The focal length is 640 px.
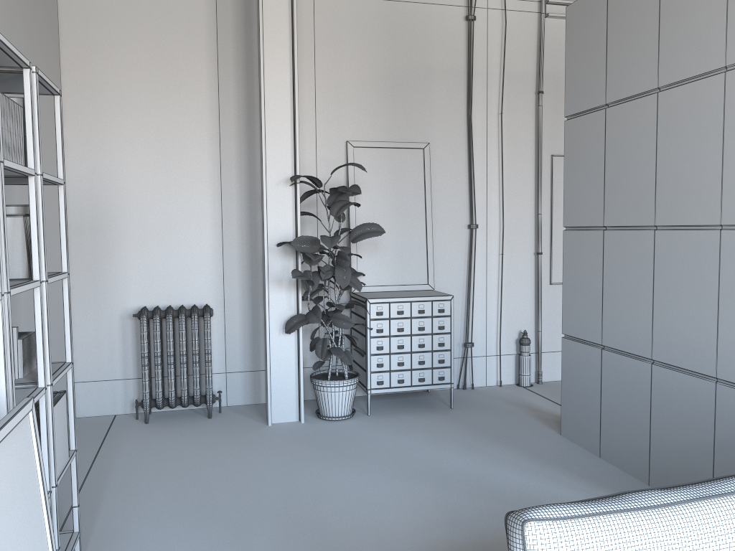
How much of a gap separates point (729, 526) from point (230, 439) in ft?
12.8

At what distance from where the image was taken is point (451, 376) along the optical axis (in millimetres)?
5678

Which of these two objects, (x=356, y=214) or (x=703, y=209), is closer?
(x=703, y=209)

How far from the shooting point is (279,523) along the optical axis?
11.5 feet

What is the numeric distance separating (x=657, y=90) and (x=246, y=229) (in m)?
3.54

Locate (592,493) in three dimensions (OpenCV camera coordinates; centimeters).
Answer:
(137, 133, 386)

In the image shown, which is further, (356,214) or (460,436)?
(356,214)

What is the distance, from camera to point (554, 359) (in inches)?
263

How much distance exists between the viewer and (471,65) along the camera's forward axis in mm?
6181

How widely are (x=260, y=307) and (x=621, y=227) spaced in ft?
10.6

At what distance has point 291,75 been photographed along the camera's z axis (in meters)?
5.18

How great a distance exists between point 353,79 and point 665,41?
295cm

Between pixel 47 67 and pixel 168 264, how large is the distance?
1.82 meters

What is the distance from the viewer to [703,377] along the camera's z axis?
11.6 ft

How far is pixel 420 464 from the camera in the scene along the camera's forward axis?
4370 mm

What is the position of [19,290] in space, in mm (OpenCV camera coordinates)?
(-1205, 51, 2206)

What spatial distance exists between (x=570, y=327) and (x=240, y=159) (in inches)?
125

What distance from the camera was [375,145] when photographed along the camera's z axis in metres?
6.01

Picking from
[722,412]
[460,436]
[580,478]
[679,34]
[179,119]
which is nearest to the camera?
[722,412]

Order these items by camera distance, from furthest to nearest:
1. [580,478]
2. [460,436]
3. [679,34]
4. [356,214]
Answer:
[356,214] > [460,436] > [580,478] > [679,34]

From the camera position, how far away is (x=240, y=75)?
5.70m

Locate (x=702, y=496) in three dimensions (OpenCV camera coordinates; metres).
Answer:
(0.88, 0.58, 1.67)

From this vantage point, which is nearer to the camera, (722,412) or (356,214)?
(722,412)
